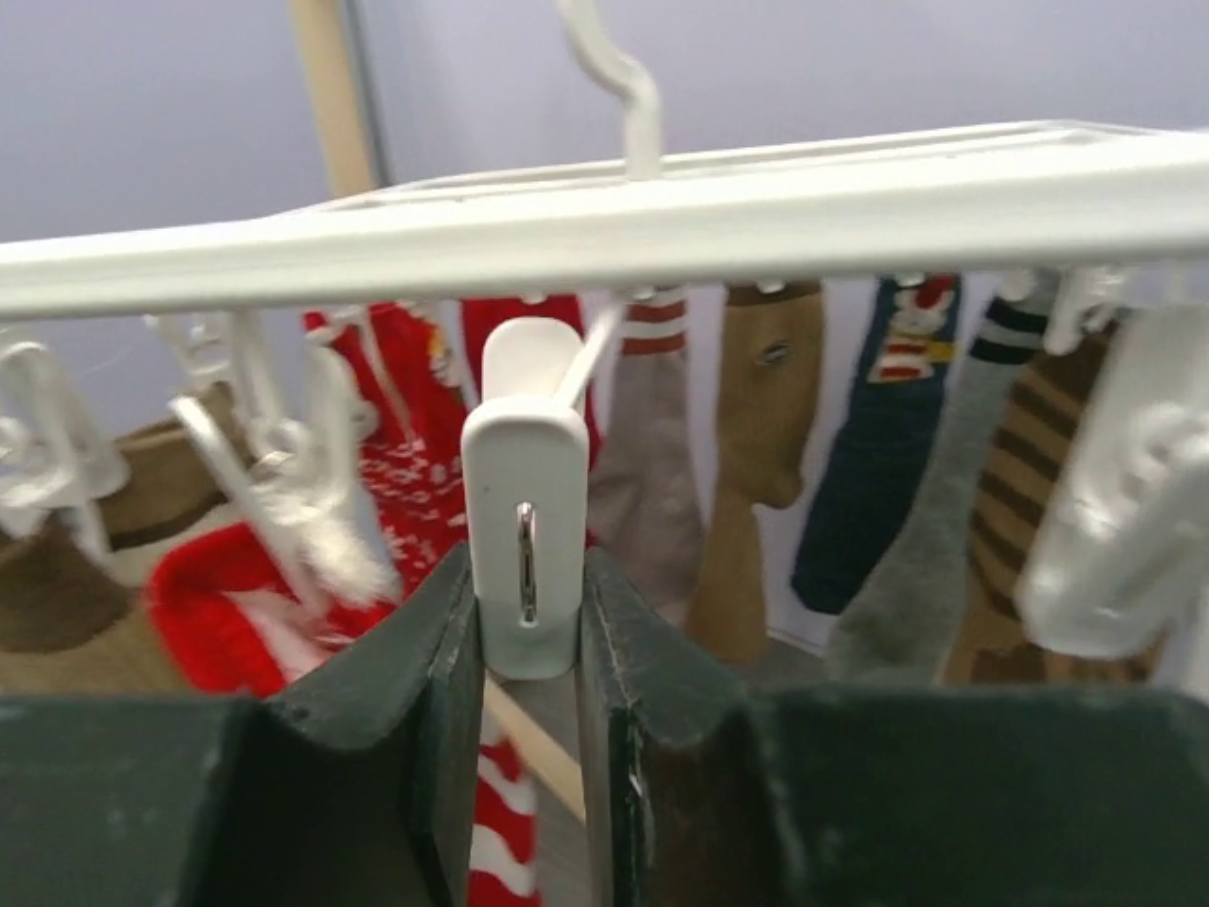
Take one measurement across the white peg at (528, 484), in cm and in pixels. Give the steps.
Real size: about 1.6 cm
Edges: (463, 476), (587, 493)
Apparent size = sqrt((587 - 463)^2 + (493 - 476)^2) = 125 px
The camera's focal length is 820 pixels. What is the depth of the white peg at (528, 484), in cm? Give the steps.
Depth = focal length * real size / apparent size = 820 * 1.6 / 125 = 10.5 cm
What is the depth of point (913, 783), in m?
0.032
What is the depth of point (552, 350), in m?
0.118
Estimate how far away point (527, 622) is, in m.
0.118
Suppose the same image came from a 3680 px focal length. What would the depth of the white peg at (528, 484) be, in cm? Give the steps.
Depth = focal length * real size / apparent size = 3680 * 1.6 / 125 = 47.1 cm
